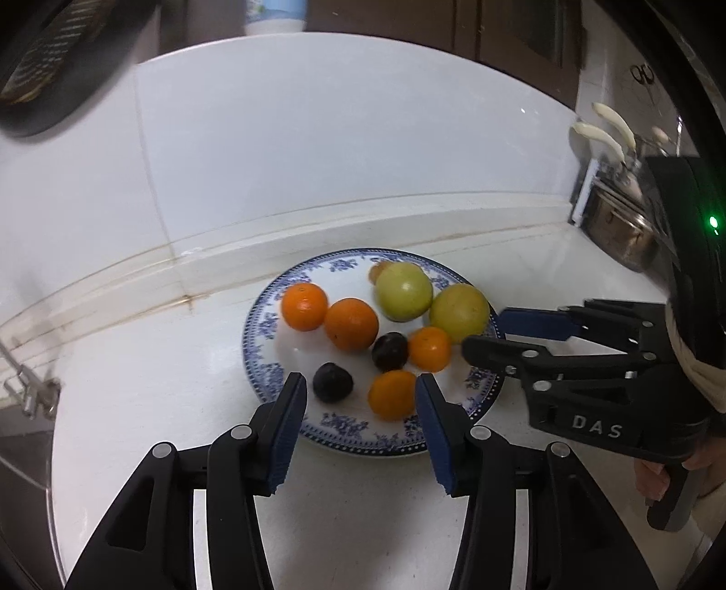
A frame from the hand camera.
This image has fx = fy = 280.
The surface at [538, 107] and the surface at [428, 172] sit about 0.24m from each other.
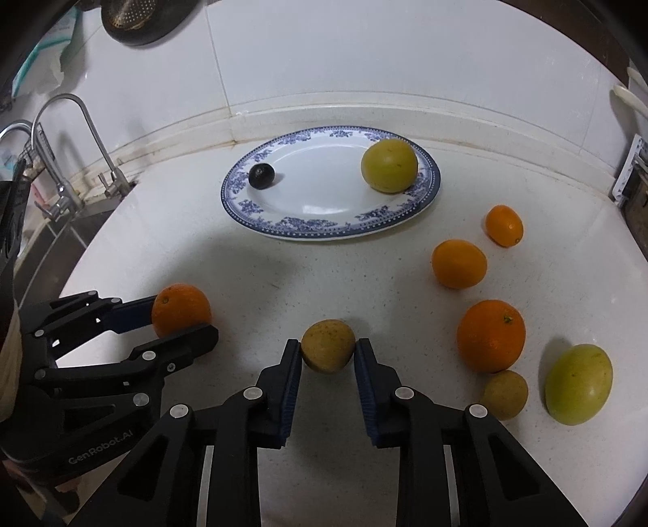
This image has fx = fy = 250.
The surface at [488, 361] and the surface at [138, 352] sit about 0.17m from each other.
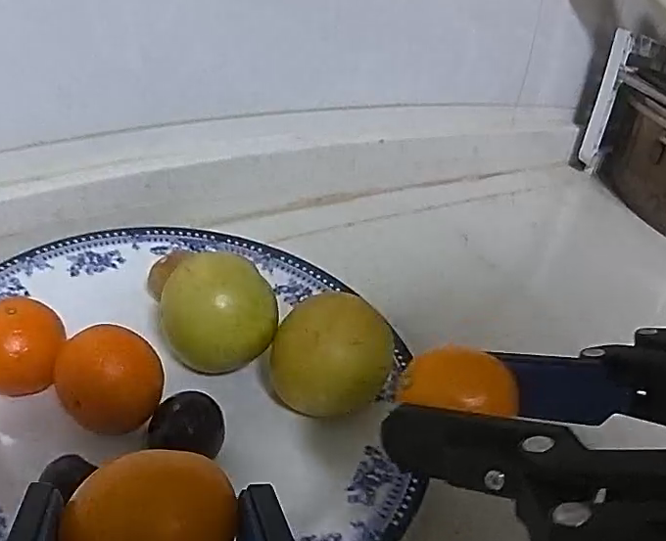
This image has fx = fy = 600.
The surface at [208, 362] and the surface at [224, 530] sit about 0.13m from each other.
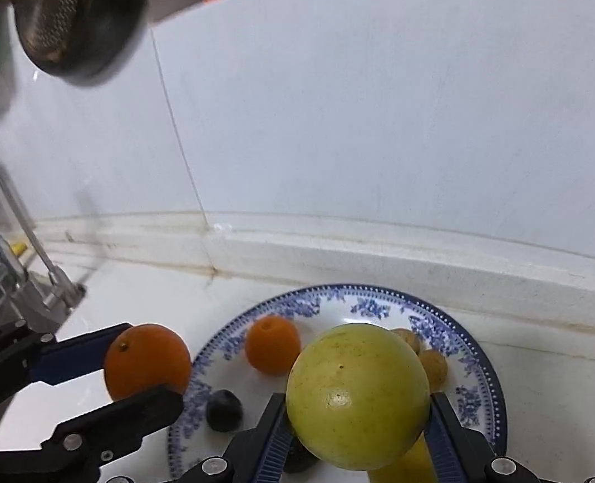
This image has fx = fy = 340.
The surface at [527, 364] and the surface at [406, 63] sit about 0.22m from each other.
